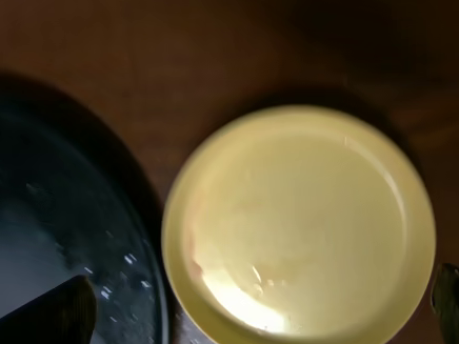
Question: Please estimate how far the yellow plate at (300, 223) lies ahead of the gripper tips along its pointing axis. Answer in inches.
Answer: Still 5.8 inches.

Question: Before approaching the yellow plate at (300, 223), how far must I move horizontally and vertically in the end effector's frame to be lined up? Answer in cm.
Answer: Go 3.4 centimetres to the right and 7.0 centimetres down.

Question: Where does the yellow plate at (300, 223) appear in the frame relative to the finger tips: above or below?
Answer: The yellow plate at (300, 223) appears above the finger tips in the frame.

